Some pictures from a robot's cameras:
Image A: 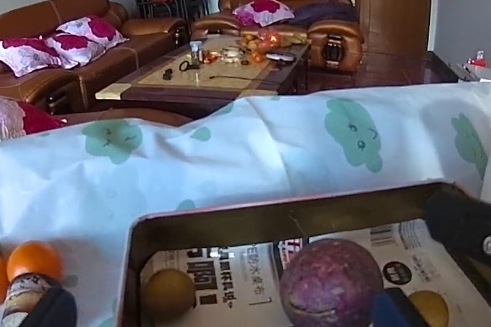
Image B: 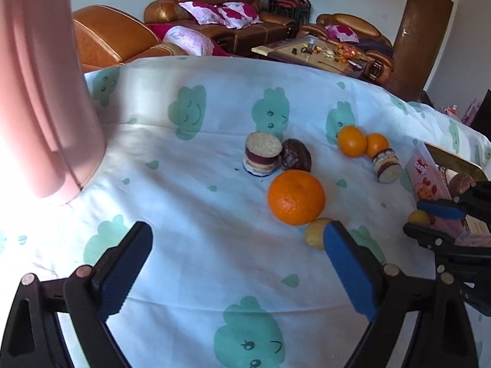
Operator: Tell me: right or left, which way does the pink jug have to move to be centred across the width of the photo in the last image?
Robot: right
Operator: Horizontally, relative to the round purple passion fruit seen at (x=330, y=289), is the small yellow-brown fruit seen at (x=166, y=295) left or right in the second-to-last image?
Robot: left
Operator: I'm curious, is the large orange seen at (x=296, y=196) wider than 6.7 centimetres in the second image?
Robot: no
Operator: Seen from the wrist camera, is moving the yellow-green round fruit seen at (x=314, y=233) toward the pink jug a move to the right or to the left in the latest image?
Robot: left
